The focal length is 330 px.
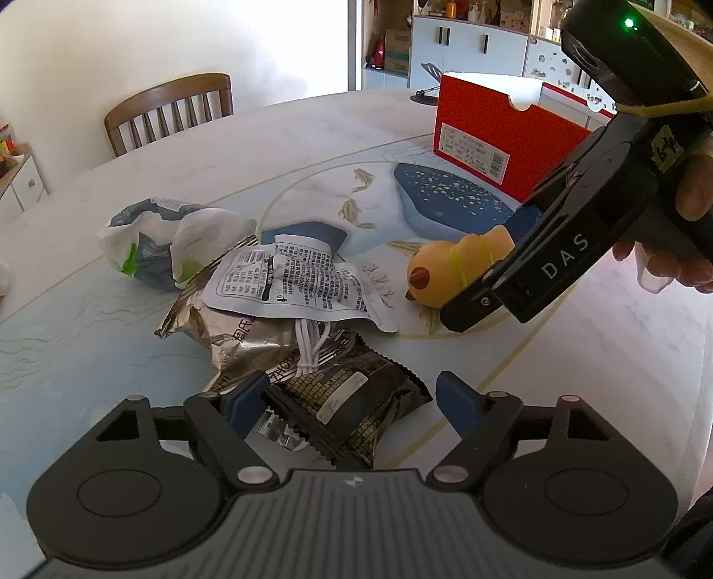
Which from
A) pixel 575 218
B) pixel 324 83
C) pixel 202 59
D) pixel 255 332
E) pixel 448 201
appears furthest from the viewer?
pixel 324 83

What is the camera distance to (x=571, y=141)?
238 millimetres

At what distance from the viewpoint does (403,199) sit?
0.314 m

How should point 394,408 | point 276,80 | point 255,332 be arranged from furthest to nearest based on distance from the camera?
point 276,80 → point 255,332 → point 394,408

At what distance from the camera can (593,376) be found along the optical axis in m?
0.182

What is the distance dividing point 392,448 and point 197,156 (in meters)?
0.436

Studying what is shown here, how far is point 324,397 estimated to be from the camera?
13.5 centimetres

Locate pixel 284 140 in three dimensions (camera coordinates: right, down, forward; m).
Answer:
(-0.096, -0.217, 0.419)

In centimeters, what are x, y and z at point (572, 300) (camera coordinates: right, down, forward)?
(17.5, 0.2, 22.8)

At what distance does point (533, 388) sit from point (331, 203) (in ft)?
0.766

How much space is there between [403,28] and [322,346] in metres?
3.038

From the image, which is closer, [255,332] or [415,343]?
[255,332]

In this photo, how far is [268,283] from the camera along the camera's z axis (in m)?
0.178

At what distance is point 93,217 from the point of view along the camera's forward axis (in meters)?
0.309

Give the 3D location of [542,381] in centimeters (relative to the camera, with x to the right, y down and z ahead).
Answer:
(11.8, 5.3, 18.3)

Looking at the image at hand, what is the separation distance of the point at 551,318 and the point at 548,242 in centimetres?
13.6

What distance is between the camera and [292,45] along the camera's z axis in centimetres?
100.8

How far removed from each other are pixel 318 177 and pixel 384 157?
9.1 centimetres

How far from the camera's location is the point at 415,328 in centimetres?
21.1

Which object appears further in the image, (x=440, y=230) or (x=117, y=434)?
(x=440, y=230)

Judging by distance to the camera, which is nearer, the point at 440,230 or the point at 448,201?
the point at 440,230

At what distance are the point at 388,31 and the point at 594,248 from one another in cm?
303.8

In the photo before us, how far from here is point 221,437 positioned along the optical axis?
7.2 cm
